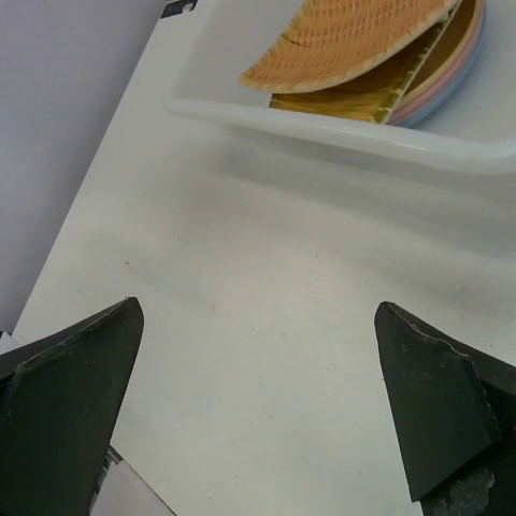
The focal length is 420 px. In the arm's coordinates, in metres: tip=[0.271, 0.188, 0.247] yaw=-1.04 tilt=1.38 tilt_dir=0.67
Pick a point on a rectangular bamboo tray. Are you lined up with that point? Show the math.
Rectangular bamboo tray: pixel (361, 103)
Going straight down, the gripper lands at: (439, 393)
Gap right in the image ≈ -0.005 m
Gap up in the image ≈ 0.224 m
Image right, in the arm's axes = (cos(yaw), sin(yaw)) = (cos(-1.04), sin(-1.04)) = (0.506, -0.862)
Image up, in the arm's axes = (-sin(yaw), cos(yaw)) = (0.862, 0.506)
Move = gap right × image right + gap up × image up = -0.005 × (0.506, -0.862) + 0.224 × (0.862, 0.506) = (0.191, 0.118) m
Goal = tip + move = (0.271, 0.188) + (0.191, 0.118) = (0.462, 0.306) m
Length of the move = √(0.191² + 0.118²) = 0.225 m
Lined up (within 0.02 m)? 0.225 ≥ 0.02, so no
